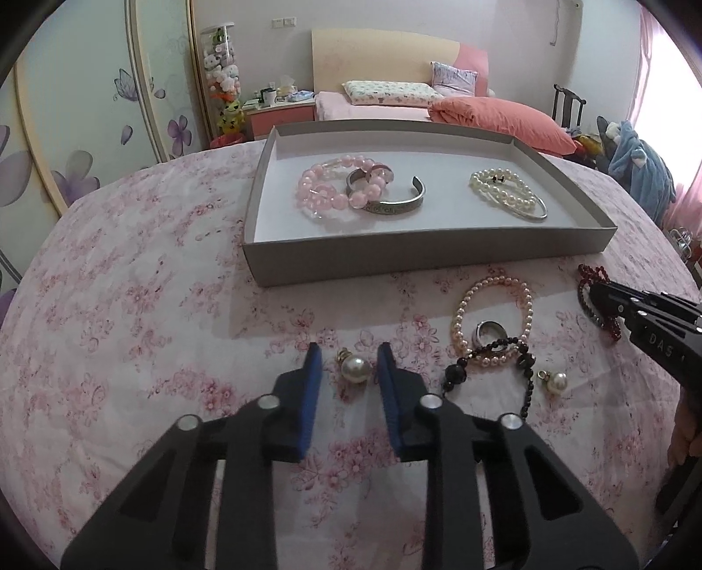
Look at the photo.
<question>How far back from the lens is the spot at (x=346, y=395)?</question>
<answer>Close to 4.7 inches.</answer>
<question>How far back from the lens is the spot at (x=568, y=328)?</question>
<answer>Close to 5.4 inches.</answer>
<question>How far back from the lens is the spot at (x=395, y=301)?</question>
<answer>Close to 6.0 inches.</answer>
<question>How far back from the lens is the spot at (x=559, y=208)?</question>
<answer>Close to 9.1 inches.</answer>
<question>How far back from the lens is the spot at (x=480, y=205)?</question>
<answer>Close to 8.6 inches.</answer>
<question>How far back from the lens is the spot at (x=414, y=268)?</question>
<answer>Close to 6.4 inches.</answer>
